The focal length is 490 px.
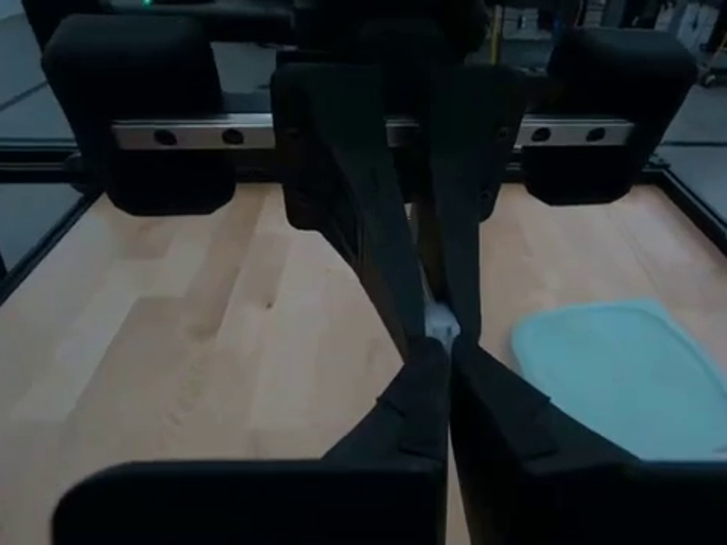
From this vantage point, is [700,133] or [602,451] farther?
[700,133]

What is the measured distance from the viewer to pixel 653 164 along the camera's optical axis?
25.26 inches

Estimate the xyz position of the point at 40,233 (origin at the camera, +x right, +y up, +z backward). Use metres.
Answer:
(-0.371, 0.044, -0.591)

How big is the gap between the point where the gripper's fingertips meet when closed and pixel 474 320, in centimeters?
1.3

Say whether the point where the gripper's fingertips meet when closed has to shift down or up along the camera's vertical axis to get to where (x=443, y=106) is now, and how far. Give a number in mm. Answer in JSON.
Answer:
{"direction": "up", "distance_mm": 66}

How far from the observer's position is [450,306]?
0.384ft

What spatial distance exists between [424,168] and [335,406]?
26.4 centimetres

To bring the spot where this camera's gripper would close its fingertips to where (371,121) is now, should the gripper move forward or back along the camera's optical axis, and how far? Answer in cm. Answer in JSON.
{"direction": "forward", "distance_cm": 2.7}

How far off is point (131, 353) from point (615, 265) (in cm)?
46.9

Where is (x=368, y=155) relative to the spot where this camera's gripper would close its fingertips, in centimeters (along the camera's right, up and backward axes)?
(-1.7, 5.1, -2.6)

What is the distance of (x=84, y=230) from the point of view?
0.567 m

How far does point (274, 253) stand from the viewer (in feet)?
1.729

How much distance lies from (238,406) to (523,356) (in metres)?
0.225

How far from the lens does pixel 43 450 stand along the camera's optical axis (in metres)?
0.346

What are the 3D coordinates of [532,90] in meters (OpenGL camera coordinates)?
(0.056, 0.061, -0.160)

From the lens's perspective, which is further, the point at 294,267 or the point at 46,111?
the point at 46,111

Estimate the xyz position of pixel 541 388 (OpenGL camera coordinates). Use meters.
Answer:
(0.136, -0.089, -0.367)

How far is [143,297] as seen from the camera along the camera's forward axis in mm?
474

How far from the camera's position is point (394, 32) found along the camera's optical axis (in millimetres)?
151

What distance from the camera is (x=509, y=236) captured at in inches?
21.49

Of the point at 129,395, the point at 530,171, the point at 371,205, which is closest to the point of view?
the point at 371,205

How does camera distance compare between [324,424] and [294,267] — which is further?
[294,267]

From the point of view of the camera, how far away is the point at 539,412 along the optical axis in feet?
0.224

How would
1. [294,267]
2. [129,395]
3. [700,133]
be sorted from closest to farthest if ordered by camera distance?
[129,395]
[294,267]
[700,133]

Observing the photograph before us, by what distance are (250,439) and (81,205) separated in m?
0.417

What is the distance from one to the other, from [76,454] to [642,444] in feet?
1.266

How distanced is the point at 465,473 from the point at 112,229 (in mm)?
575
